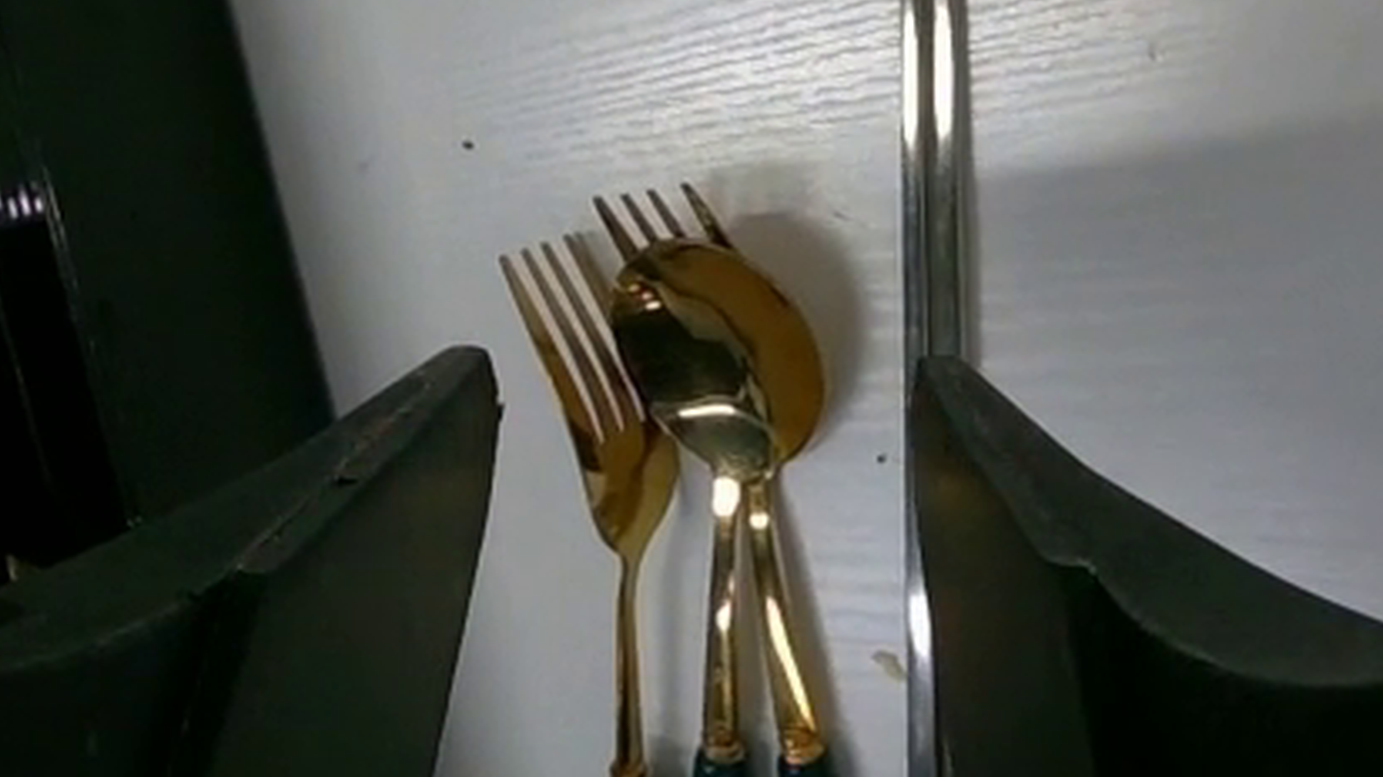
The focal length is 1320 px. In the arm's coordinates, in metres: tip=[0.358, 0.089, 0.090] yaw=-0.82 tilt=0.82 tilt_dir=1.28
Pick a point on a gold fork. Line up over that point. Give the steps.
Gold fork: pixel (627, 457)
Where the gripper would land: (935, 255)
Offset right in the image ≈ -0.053 m
Offset up in the image ≈ -0.041 m
Image right, in the arm's axes = (cos(yaw), sin(yaw)) = (cos(-0.82), sin(-0.82)) = (0.682, -0.731)
Image up, in the arm's axes = (-sin(yaw), cos(yaw)) = (0.731, 0.682)
Move = offset right × image right + offset up × image up = -0.053 × (0.682, -0.731) + (-0.041) × (0.731, 0.682) = (-0.066, 0.011) m
New position = tip + move = (0.358, 0.089) + (-0.066, 0.011) = (0.292, 0.100) m
Length of the move = √((-0.066)² + 0.011²) = 0.067 m
Lined up before moving (within 0.02 m)? 0.067 ≥ 0.02, so no
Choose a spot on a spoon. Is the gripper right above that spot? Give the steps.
Spoon: pixel (724, 363)
Where the gripper would land: (935, 255)
Offset right in the image ≈ -0.026 m
Offset up in the image ≈ -0.016 m
Image right, in the arm's axes = (cos(yaw), sin(yaw)) = (cos(-0.82), sin(-0.82)) = (0.682, -0.731)
Image up, in the arm's axes = (-sin(yaw), cos(yaw)) = (0.731, 0.682)
Move = offset right × image right + offset up × image up = -0.026 × (0.682, -0.731) + (-0.016) × (0.731, 0.682) = (-0.029, 0.008) m
New position = tip + move = (0.358, 0.089) + (-0.029, 0.008) = (0.329, 0.097) m
Length of the move = √((-0.029)² + 0.008²) = 0.030 m
Lined up (within 0.02 m)? 0.030 ≥ 0.02, so no
